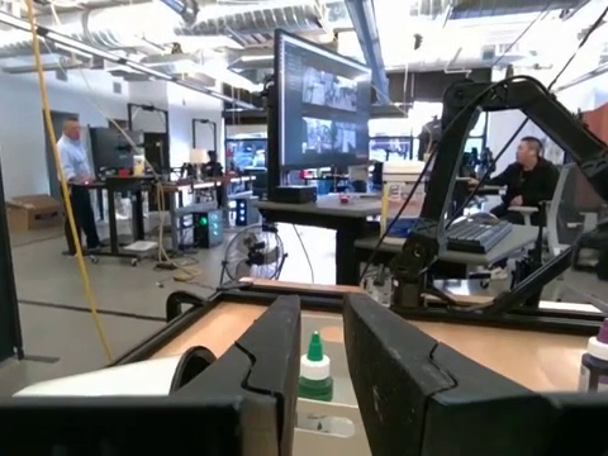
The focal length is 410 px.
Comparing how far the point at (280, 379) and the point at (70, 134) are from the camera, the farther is the point at (70, 134).
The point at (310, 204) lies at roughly 1.278 m from the camera.
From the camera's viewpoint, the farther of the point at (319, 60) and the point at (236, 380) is the point at (319, 60).
